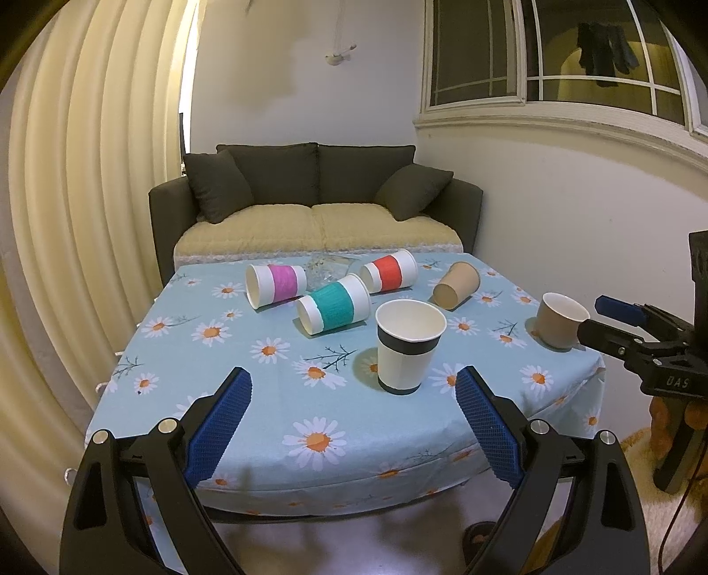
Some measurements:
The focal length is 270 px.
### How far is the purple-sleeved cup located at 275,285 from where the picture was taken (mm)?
It's 414 millimetres away.

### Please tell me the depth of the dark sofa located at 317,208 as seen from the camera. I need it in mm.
1230 millimetres from the camera.

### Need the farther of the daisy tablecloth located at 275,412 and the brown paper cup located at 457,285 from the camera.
My answer is the brown paper cup.

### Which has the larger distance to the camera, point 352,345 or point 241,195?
My answer is point 241,195.

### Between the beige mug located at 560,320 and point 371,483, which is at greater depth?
That would be the beige mug located at 560,320.

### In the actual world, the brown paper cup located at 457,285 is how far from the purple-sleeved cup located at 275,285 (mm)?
About 299 millimetres, straight-line.

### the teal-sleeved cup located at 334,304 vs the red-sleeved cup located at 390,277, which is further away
That's the red-sleeved cup.

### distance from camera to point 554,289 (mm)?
It's about 724 millimetres away.

